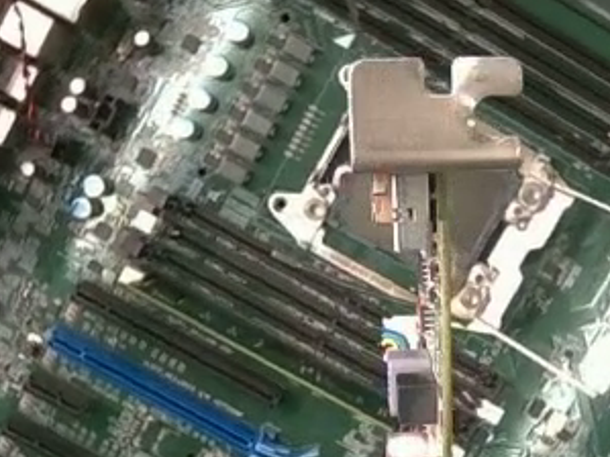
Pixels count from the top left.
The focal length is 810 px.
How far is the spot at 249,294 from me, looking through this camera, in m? 0.314
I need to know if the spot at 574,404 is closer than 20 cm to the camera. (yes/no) no
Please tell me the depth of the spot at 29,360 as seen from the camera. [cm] 32.4
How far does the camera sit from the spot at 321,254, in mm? 315
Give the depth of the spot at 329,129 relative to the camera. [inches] 12.4
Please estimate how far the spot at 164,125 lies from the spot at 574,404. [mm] 196
